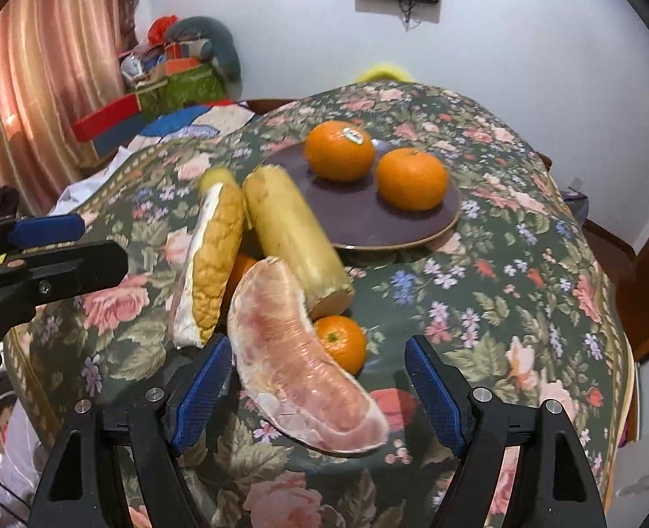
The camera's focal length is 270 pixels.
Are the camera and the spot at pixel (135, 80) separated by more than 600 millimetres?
yes

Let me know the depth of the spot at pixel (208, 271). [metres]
0.121 metres

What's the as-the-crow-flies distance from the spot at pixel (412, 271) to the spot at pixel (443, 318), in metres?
0.041 metres

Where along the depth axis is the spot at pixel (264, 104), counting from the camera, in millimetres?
867 millimetres

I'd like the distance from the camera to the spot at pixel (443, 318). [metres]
0.154 metres

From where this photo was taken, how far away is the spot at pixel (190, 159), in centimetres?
27.5 centimetres

